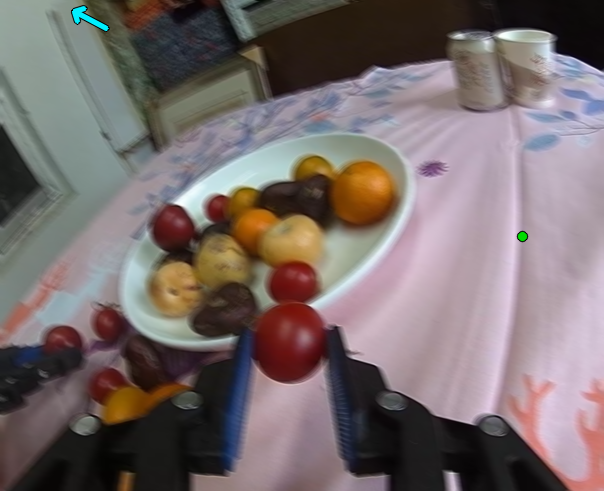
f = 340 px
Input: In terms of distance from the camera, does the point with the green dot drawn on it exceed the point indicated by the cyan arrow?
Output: nope
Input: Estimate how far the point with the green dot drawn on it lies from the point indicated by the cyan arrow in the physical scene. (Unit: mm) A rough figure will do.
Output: About 1807 millimeters apart.
